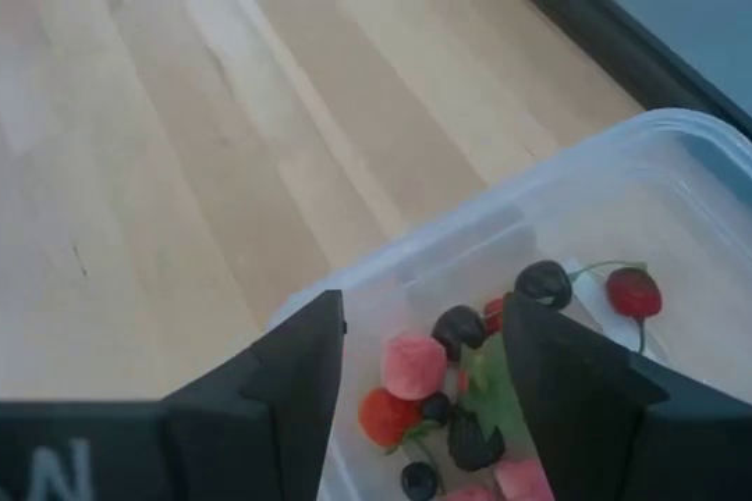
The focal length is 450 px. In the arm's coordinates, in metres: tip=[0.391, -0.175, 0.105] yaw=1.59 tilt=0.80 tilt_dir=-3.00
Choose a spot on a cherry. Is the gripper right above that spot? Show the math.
Cherry: pixel (632, 291)
Where the gripper would land: (430, 382)
Gap right in the picture ≈ 0.090 m
Gap up in the picture ≈ 0.037 m
Picture right, in the arm's axes = (cos(yaw), sin(yaw)) = (cos(1.59), sin(1.59)) = (-0.019, 1.000)
Picture up, in the arm's axes = (-sin(yaw), cos(yaw)) = (-1.000, -0.019)
Move = gap right × picture right + gap up × picture up = 0.090 × (-0.019, 1.000) + 0.037 × (-1.000, -0.019) = (-0.039, 0.089) m
Target = tip + move = (0.391, -0.175) + (-0.039, 0.089) = (0.352, -0.086) m
Length of the move = √((-0.039)² + 0.089²) = 0.097 m
Lined up (within 0.02 m)? 0.097 ≥ 0.02, so no
